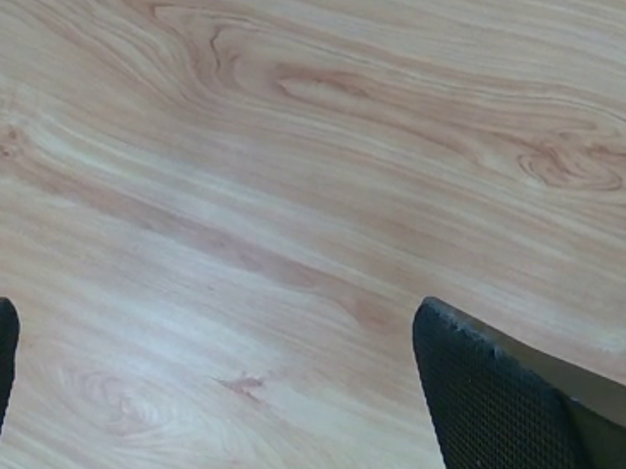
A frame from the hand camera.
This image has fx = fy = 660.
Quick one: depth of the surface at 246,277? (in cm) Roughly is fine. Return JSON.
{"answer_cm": 34}
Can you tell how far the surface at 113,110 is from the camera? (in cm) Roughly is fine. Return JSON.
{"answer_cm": 35}
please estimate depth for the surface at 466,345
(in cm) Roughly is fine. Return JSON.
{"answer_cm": 13}
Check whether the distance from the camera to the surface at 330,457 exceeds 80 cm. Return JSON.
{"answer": false}
